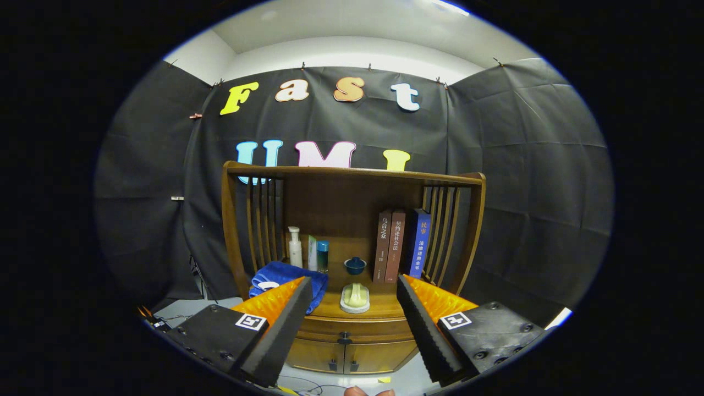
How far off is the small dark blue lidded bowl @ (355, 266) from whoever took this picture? Approx. 567mm.
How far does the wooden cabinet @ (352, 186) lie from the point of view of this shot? Approx. 651mm.
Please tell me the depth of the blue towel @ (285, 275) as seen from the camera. Approx. 426mm.
